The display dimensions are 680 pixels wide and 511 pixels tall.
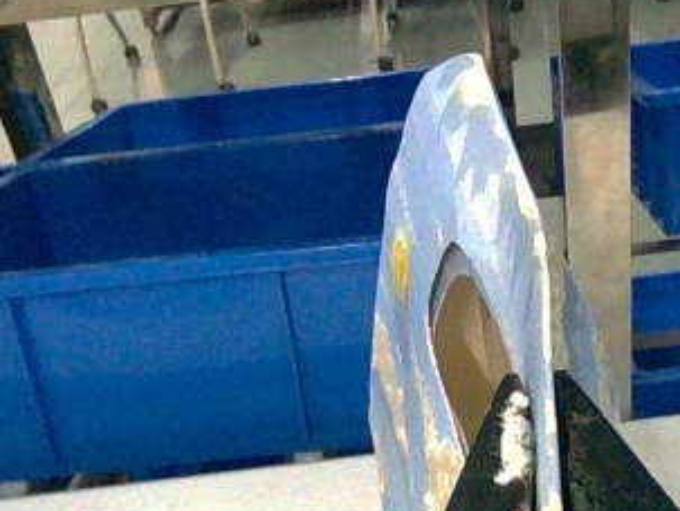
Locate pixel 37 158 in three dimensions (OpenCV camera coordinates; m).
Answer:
(-0.333, -0.110, 1.046)

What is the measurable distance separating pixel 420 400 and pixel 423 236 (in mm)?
31

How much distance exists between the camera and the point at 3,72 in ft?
4.186

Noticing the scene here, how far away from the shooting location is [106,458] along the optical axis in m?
0.712

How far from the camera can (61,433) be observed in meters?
0.706

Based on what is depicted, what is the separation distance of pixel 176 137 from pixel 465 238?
1.191 m

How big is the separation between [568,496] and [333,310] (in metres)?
0.569

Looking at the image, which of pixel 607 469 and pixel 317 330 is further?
pixel 317 330

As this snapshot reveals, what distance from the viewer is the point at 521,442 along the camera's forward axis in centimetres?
8.2

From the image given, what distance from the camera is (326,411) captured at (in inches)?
26.93

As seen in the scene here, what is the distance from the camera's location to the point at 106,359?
2.228 ft

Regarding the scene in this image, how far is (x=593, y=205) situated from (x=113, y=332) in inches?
13.94

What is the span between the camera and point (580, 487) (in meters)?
0.078

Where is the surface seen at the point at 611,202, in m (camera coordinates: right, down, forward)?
(0.157, -0.030, 0.508)

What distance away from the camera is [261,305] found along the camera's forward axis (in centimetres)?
65.1

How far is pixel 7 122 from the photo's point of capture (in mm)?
1323

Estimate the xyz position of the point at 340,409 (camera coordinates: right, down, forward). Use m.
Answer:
(0.001, 0.113, 0.683)

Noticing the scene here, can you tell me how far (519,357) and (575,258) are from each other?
1.471ft

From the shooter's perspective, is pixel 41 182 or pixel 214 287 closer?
pixel 214 287

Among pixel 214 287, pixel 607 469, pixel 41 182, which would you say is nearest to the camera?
pixel 607 469

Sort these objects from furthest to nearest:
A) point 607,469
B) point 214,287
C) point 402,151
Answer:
1. point 214,287
2. point 402,151
3. point 607,469

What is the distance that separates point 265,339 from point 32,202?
437mm
